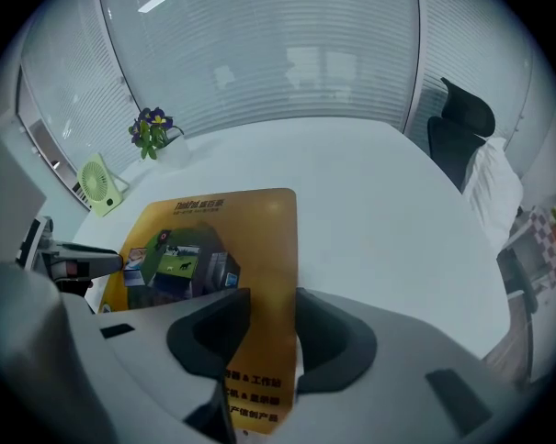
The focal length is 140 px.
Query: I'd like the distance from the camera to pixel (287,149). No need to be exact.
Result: 25 cm
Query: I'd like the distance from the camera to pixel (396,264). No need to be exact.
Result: 11 cm
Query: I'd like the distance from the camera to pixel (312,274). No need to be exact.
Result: 12 cm
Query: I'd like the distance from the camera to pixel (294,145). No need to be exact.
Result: 26 cm
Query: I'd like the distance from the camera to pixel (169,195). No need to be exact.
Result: 22 cm
